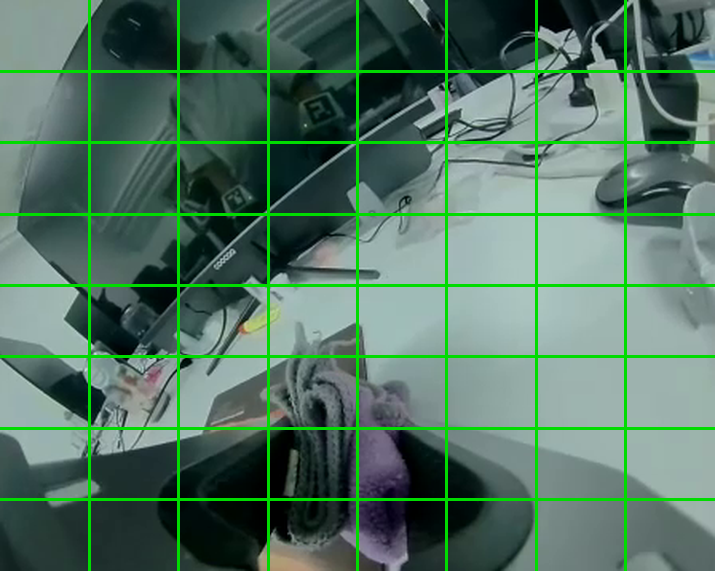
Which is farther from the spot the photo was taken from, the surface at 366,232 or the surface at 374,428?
surface at 366,232
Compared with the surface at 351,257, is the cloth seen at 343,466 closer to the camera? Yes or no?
Yes
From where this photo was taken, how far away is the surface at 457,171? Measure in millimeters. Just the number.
285
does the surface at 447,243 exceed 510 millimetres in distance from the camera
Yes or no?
No
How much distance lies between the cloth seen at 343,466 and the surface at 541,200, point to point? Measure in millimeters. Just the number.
235
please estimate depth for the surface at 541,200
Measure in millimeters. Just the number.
173
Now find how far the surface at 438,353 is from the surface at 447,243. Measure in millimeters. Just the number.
111
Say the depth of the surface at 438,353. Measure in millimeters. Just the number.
145
